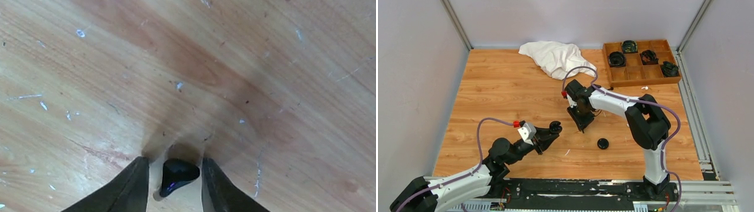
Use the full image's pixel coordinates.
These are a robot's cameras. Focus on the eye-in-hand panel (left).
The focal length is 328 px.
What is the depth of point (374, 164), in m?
0.140
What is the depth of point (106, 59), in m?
0.120
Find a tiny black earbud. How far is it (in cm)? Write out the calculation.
Position in the image: (175, 175)
Edges: (167, 161), (182, 186)
Size in the image = √((182 − 167)² + (186 − 161)²) = 29 px
Physical size ≈ 1.3 cm
Distance from the camera = focal length × physical size ÷ size in the image = 328 × 1.3 ÷ 29 = 14.7 cm
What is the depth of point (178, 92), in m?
0.126
